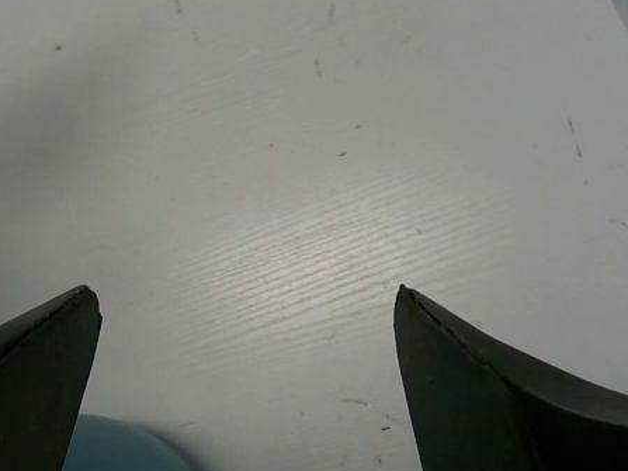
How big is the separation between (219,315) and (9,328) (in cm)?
26.7

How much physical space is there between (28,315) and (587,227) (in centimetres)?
31.4

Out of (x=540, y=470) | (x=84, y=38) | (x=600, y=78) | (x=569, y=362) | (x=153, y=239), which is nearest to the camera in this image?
(x=540, y=470)

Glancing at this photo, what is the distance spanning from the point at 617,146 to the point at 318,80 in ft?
0.633

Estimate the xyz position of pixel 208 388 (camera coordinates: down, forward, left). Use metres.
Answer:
(0.102, 0.361, 0.070)

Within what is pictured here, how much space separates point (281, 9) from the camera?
0.409 meters

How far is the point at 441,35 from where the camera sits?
37.9 cm

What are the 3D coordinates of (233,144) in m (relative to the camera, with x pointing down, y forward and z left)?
(-0.066, 0.394, 0.058)

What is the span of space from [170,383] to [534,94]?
0.303 meters

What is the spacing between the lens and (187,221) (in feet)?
1.276

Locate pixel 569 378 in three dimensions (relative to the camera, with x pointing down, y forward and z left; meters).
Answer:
(0.023, 0.092, -0.041)

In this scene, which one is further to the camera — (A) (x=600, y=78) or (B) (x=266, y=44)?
(B) (x=266, y=44)

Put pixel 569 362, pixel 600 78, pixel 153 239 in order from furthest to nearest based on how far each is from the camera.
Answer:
1. pixel 153 239
2. pixel 600 78
3. pixel 569 362

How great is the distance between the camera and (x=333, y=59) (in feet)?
1.287

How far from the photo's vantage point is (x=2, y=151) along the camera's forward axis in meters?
0.437

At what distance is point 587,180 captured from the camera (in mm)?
341

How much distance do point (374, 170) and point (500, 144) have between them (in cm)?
8.0

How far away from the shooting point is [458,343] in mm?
105

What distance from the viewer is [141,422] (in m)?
0.365

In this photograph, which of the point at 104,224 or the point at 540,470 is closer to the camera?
the point at 540,470

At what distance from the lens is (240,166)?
39.0cm

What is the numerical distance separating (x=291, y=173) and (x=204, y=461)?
0.657 ft

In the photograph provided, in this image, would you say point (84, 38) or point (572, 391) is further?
point (84, 38)
